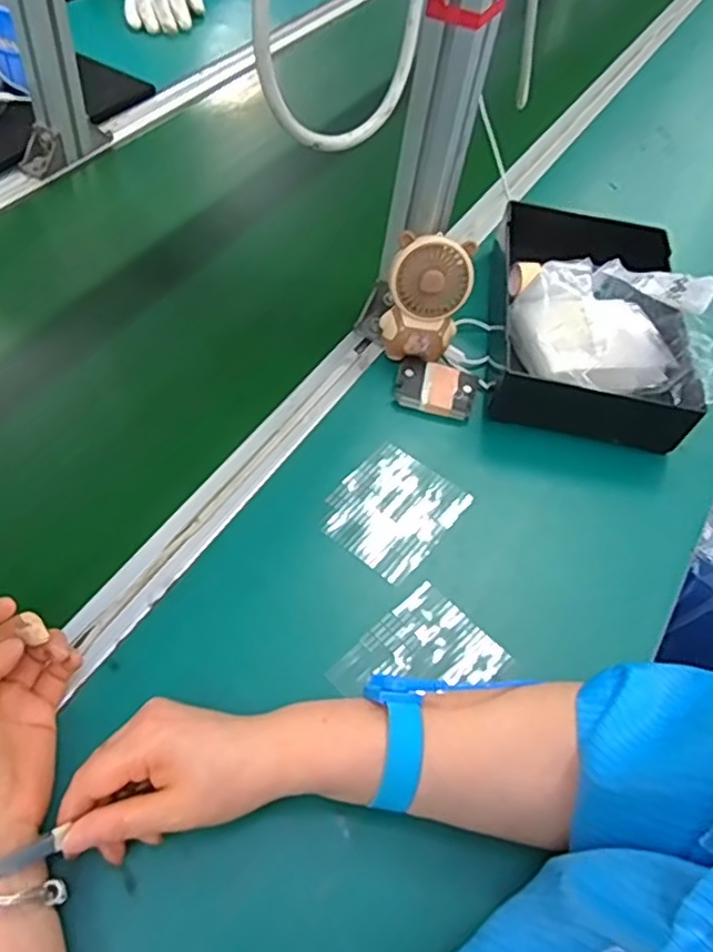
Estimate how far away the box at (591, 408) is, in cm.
62.8
